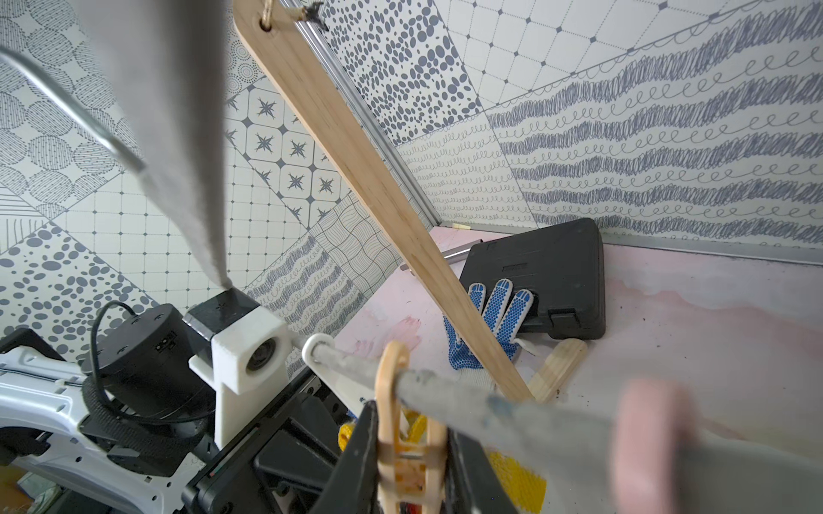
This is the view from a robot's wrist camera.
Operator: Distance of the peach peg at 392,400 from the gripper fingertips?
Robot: 1.1 inches
